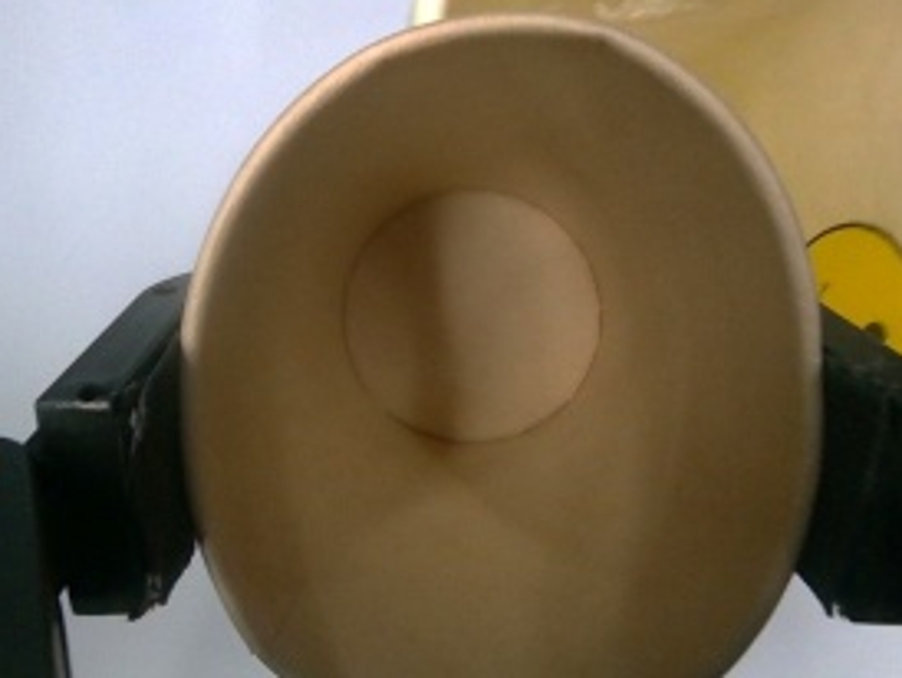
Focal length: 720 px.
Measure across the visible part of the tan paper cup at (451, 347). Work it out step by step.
True span ~ 6.5 cm
Edges: (185, 347), (814, 347)
Span in pixels = 814 - 185 = 629 px
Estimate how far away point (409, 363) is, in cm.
14.3
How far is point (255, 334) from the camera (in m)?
0.09
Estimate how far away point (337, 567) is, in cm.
8.8
